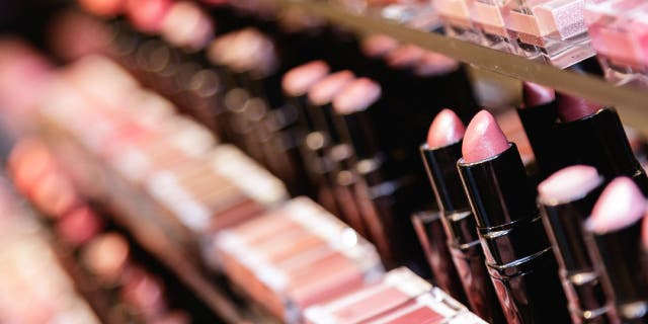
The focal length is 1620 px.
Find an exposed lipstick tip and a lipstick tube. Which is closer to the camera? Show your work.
Exposed lipstick tip: pixel (568, 184), depth ≈ 46.3 cm
Lipstick tube: pixel (380, 178), depth ≈ 64.0 cm
Comparison: 46.3 < 64.0
Closer: exposed lipstick tip
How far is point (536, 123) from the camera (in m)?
0.531
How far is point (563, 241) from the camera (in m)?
0.466
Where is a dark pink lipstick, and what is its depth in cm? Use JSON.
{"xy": [541, 127], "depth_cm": 52.8}
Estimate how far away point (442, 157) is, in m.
0.536
